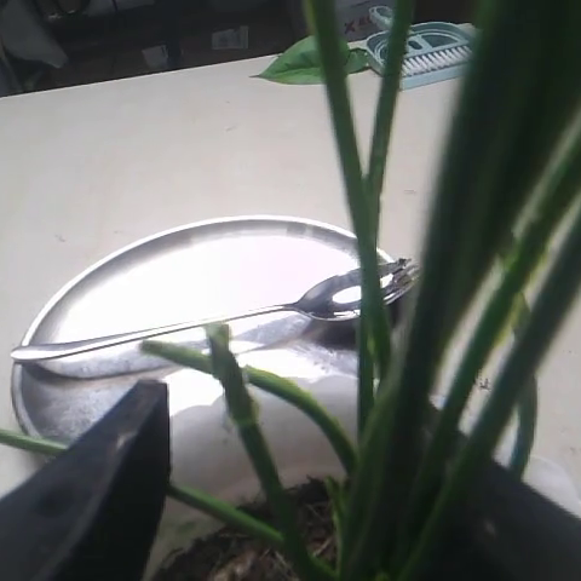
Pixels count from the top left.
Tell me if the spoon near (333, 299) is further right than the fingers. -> Yes.
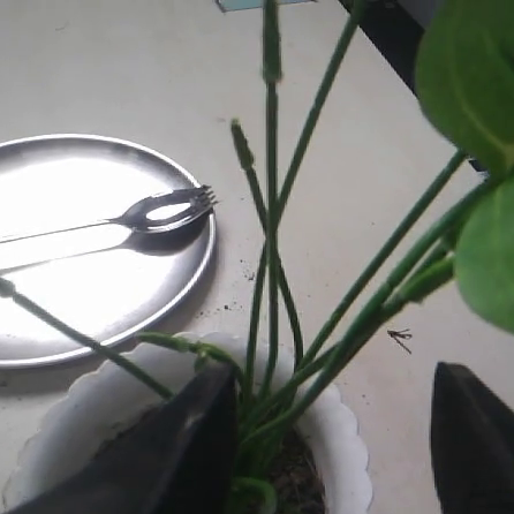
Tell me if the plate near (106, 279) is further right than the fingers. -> No.
